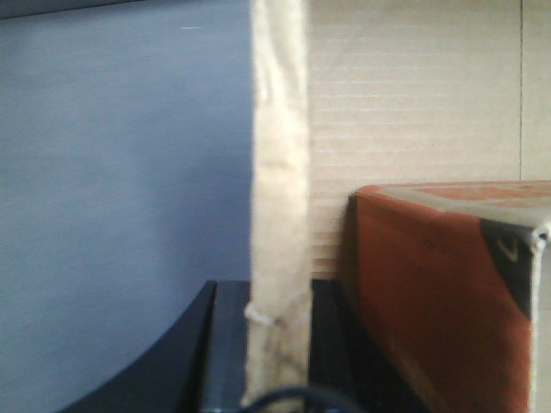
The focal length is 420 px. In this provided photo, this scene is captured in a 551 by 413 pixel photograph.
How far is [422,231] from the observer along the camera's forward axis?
0.136 m

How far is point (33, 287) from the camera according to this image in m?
0.486

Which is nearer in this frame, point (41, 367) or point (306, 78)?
point (306, 78)

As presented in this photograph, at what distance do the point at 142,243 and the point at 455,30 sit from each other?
41.6 centimetres

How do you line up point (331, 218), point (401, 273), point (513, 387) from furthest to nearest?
1. point (331, 218)
2. point (401, 273)
3. point (513, 387)

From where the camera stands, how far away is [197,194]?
56.7 centimetres

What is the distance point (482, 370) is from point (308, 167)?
0.269 feet

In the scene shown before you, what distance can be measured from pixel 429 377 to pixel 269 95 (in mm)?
119

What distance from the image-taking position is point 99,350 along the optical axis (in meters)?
0.471

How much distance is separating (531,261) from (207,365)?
0.238 feet

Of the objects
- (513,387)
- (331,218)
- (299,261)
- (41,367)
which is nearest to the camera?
(299,261)

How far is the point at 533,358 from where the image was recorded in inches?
3.89

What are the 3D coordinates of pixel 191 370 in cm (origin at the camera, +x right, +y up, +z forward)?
(-1.2, -3.1, 7.3)

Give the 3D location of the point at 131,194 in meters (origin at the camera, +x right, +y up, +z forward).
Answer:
(-0.177, -0.009, 0.563)

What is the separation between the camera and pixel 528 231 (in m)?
0.093

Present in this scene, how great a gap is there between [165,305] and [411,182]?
0.353 meters

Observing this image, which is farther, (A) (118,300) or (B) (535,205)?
(A) (118,300)

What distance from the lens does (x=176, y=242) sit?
1.758 ft

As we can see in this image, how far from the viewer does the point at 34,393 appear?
44.6cm

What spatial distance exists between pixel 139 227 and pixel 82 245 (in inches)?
2.70

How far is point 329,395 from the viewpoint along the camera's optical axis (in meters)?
0.069

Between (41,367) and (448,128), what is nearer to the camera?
(448,128)

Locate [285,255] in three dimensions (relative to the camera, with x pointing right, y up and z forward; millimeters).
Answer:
(4, -13, 78)
